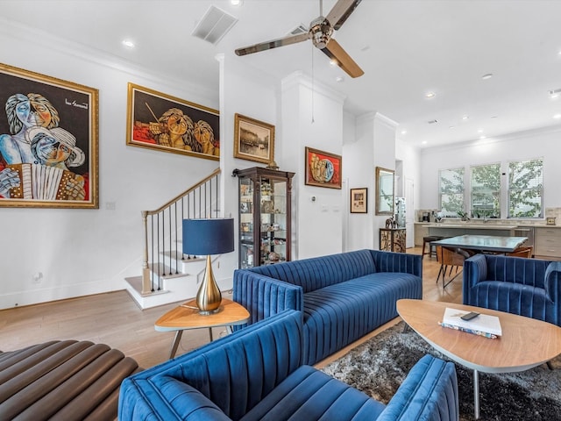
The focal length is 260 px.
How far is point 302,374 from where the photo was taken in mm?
1318

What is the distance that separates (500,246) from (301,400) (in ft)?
13.4

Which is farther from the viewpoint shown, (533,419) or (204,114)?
(204,114)

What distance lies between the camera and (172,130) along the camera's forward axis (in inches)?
180

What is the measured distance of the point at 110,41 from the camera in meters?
3.67

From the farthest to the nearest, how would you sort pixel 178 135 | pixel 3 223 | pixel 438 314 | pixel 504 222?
pixel 504 222
pixel 178 135
pixel 3 223
pixel 438 314

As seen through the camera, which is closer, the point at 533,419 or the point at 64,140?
the point at 533,419

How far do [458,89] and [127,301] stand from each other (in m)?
6.90

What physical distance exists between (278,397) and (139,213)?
13.3ft

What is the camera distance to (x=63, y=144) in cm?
365

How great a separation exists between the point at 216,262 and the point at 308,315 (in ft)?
8.07

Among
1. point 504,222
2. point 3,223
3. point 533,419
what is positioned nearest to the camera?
point 533,419

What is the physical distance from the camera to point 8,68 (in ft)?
10.8

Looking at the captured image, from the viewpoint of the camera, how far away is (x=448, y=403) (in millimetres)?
810

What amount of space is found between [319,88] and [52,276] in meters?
5.29

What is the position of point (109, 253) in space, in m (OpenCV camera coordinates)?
(-2.70, 0.67, 4.02)

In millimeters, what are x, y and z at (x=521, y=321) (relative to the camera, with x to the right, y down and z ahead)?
(1868, 861, 1980)

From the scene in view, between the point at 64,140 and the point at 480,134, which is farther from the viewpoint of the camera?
the point at 480,134

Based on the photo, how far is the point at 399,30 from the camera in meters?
3.40

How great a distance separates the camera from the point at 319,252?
4930mm

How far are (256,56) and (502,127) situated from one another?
24.1ft

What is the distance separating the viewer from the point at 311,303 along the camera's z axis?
232cm

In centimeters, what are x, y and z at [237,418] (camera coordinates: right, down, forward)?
(-18, 88, 108)
